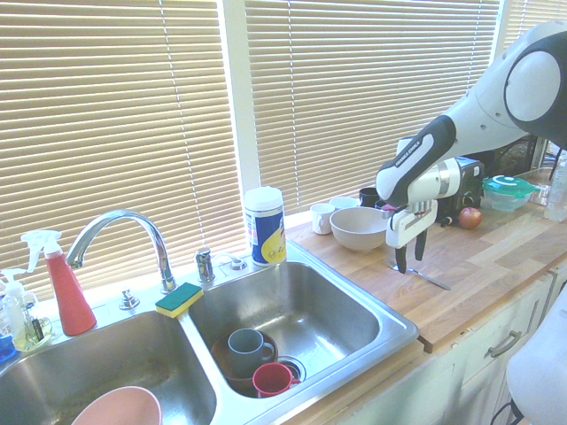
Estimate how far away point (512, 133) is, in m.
0.507
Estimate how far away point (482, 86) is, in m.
0.499
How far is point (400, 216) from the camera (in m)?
0.825
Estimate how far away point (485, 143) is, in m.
0.538
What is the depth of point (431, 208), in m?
0.913
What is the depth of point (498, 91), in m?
0.473
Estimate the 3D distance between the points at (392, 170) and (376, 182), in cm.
5.4
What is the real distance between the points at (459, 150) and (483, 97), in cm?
9.0
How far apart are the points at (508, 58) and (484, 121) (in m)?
0.090
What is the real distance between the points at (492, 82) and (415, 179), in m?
0.216
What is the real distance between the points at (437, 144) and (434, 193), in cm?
17.6
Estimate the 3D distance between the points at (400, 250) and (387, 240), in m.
0.058
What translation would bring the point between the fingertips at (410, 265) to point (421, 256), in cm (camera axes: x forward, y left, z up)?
1.4, -3.4, 2.2
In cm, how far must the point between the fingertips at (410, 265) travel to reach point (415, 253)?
4.3
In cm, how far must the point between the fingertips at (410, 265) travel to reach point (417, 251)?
4.7
